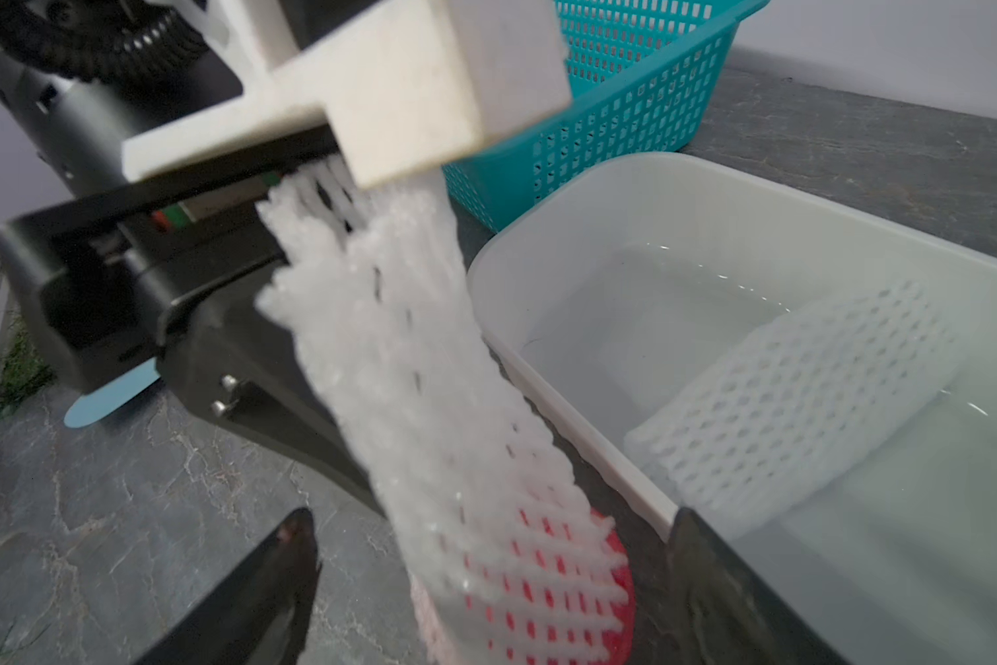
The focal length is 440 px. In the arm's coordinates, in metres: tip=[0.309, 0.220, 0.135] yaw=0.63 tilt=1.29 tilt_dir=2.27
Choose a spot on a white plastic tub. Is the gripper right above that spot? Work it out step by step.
White plastic tub: at (943, 563)
Going straight down, the gripper lands at: (559, 654)
Error right in the picture ~ 0.144 m
Error up in the picture ~ 0.021 m
Picture right, in the arm's axes = (cos(yaw), sin(yaw)) = (cos(0.63), sin(0.63)) = (0.808, 0.589)
Picture up, in the arm's axes = (-sin(yaw), cos(yaw)) = (-0.589, 0.808)
Move = error right * picture right + error up * picture up = 0.144 * (0.808, 0.589) + 0.021 * (-0.589, 0.808) = (0.104, 0.102) m
Target = tip + move = (0.309, 0.220) + (0.104, 0.102) = (0.413, 0.322) m
Distance to move = sqrt(0.104**2 + 0.102**2) = 0.146 m
Lined up (within 0.02 m)? 0.146 >= 0.02, so no
